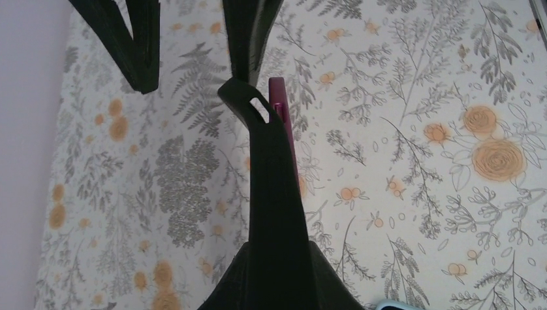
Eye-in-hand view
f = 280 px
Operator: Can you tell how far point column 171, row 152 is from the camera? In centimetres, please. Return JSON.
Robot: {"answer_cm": 40.1}
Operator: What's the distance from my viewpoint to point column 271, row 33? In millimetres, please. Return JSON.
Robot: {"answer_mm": 379}
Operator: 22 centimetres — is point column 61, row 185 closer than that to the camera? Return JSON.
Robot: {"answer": false}
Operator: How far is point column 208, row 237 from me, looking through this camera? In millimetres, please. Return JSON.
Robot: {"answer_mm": 352}
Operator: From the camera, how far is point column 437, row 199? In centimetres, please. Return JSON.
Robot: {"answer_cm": 26.8}
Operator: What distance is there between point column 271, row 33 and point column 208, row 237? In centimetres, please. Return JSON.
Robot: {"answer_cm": 27.7}
